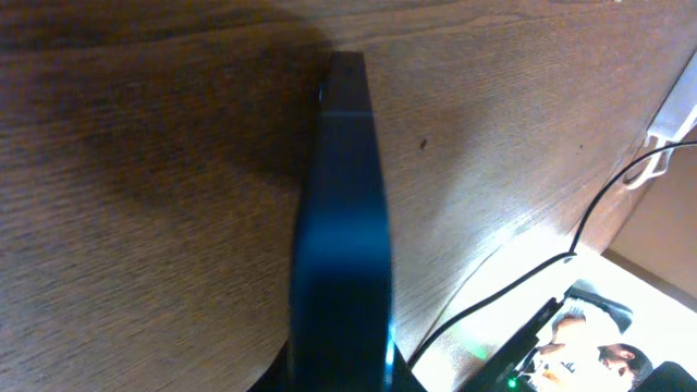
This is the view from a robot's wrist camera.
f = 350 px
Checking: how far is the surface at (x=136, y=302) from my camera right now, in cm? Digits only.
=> 8.4
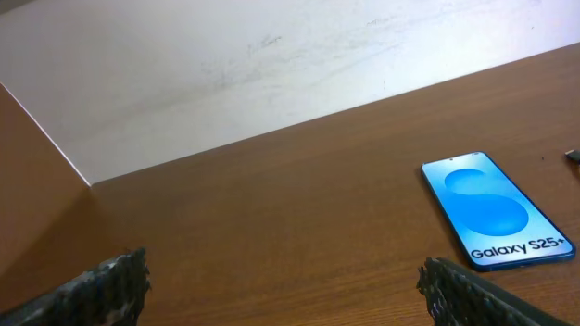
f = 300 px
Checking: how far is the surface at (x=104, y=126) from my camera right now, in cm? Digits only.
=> 64.1
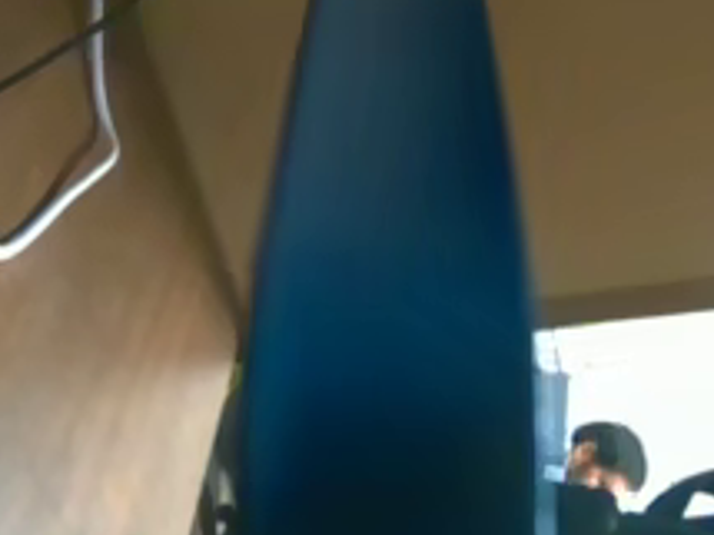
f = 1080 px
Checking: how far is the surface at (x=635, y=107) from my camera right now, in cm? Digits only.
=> 90.2
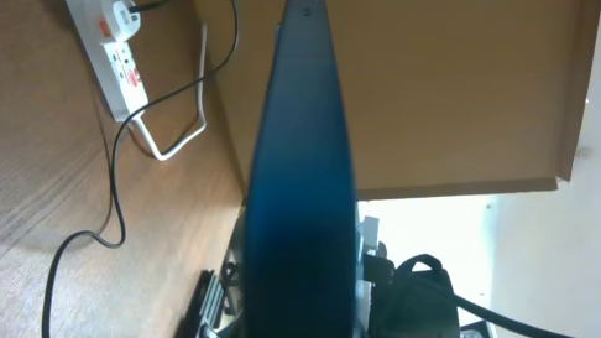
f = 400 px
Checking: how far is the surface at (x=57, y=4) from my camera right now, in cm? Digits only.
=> 44.1
